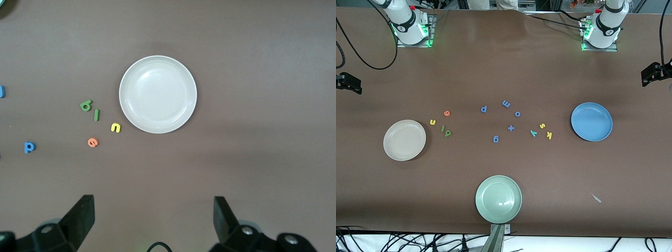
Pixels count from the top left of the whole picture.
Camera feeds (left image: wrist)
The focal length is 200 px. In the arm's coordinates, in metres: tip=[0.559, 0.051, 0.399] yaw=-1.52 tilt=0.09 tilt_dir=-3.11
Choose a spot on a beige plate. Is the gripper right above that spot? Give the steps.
Beige plate: at (157, 94)
Going straight down, the gripper lands at: (163, 118)
Offset right in the image ≈ -0.016 m
Offset up in the image ≈ 0.066 m
Image right, in the arm's axes = (cos(yaw), sin(yaw)) = (cos(-1.52), sin(-1.52)) = (0.051, -0.999)
Image up, in the arm's axes = (-sin(yaw), cos(yaw)) = (0.999, 0.051)
Move = offset right × image right + offset up × image up = -0.016 × (0.051, -0.999) + 0.066 × (0.999, 0.051) = (0.065, 0.019) m
New position = tip + move = (0.559, 0.051) + (0.065, 0.019) = (0.624, 0.070) m
Length of the move = √(0.065² + 0.019²) = 0.068 m
Lined up (within 0.02 m)? 0.068 ≥ 0.02, so no
